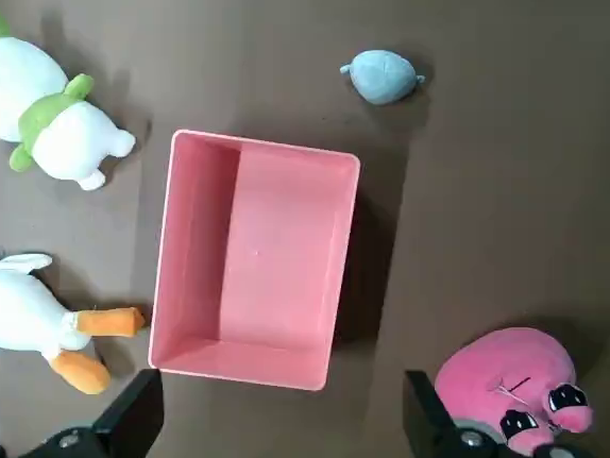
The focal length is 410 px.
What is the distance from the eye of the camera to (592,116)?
2.013ft

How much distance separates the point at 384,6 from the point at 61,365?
0.701m

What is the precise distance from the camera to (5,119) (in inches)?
20.80

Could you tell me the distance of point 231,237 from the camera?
24.71 inches

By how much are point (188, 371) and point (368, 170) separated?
15.01 inches

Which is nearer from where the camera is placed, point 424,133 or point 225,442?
point 424,133

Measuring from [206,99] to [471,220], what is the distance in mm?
440

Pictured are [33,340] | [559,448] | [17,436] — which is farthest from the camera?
[17,436]

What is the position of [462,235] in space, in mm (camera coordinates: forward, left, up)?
(632, -244, -10)

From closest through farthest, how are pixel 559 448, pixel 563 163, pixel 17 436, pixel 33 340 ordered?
pixel 559 448
pixel 33 340
pixel 563 163
pixel 17 436

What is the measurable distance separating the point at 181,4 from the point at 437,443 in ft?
2.160

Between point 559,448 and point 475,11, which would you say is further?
point 475,11

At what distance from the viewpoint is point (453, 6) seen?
597mm

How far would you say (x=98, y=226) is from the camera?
2.065 ft

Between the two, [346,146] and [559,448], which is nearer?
[559,448]

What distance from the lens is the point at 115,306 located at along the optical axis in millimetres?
643

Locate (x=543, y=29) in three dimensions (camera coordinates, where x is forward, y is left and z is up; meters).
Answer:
(0.600, -0.352, 0.295)

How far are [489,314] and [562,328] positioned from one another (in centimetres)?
12.3

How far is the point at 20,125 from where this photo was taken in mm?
529

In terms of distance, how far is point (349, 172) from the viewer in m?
0.573

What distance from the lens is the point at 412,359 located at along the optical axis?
2.138ft

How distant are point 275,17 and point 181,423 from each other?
2.119ft

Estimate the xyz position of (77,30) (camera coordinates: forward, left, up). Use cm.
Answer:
(60.0, 33.3, 29.0)
